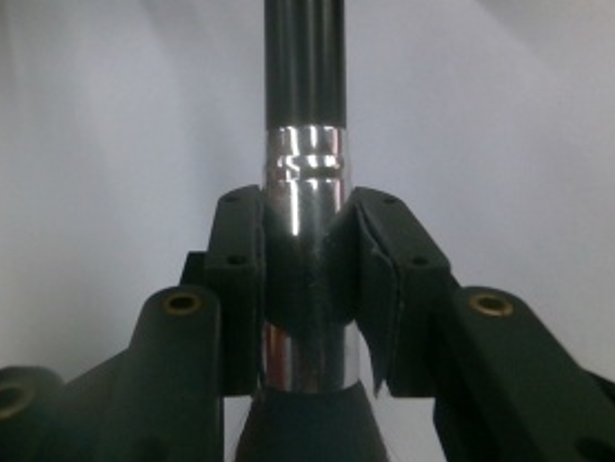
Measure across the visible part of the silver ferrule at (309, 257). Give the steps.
True span: about 4.8 cm
Opposite edges: (309, 127), (309, 392)
Span in the image = 392 - 127 = 265 px
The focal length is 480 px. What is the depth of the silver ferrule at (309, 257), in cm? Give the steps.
Distance = focal length * true span / span in the image = 480 * 4.8 / 265 = 8.7 cm
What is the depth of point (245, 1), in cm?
28.2
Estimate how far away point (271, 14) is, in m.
0.081
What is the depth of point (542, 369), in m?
0.056
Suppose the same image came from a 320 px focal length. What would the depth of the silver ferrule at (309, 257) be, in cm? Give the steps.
Distance = focal length * true span / span in the image = 320 * 4.8 / 265 = 5.8 cm
